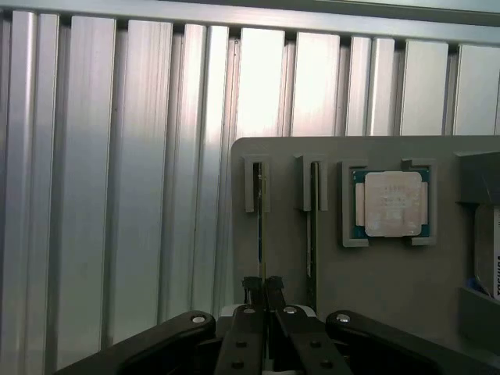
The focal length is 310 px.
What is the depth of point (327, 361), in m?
0.074
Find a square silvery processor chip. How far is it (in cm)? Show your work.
Location: (393, 193)
Edge pixels: (393, 171), (393, 236)
Span in the image = 236 - 171 = 65 px
Actual span: about 4.3 cm
Depth = focal length * actual span / span in the image = 310 * 4.3 / 65 = 20.5 cm
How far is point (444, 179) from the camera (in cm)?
21.5
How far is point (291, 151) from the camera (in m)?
0.212
